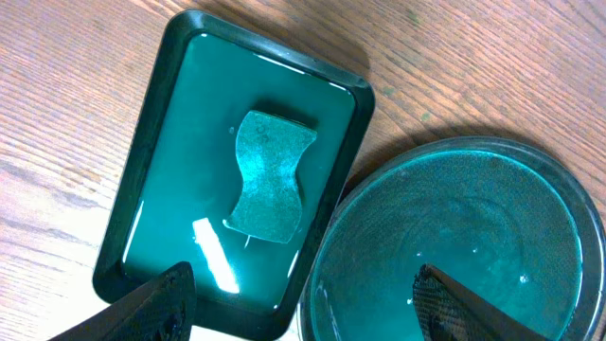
> Where does the green sponge at column 275, row 138 sit laterally compared with the fingertips?
A. 27 mm left B. 27 mm right
A. 27 mm left
> Is the small rectangular tray at column 222, row 316 leftward or rightward of the gripper?
A. right B. left
B. left
> How far forward until the jaws are level with the green sponge at column 275, row 138?
A. 45 mm B. 194 mm C. 94 mm D. 401 mm
B. 194 mm
